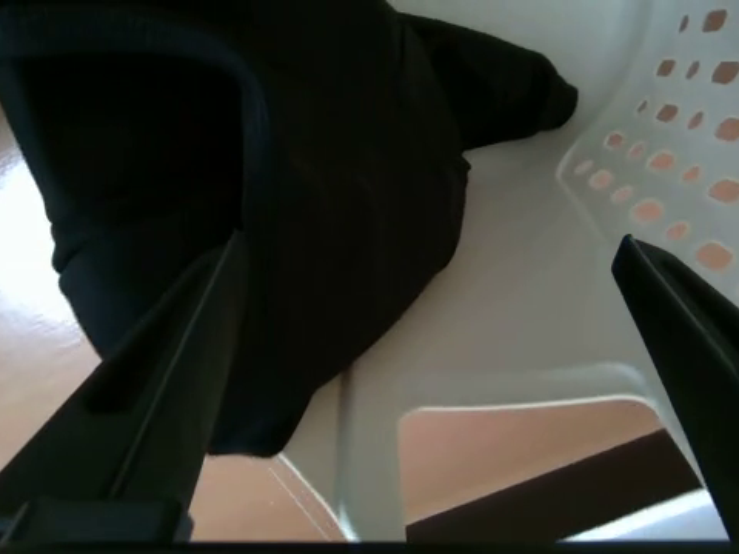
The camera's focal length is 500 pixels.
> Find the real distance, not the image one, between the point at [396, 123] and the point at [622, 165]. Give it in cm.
19.0 cm.
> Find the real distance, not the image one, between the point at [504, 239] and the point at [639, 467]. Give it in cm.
39.7 cm.
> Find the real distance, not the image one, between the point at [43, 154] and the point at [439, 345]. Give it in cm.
18.8 cm.
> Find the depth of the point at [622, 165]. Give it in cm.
35.9 cm.
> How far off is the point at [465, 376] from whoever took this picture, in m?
0.248 m.
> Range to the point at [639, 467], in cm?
56.4 cm.
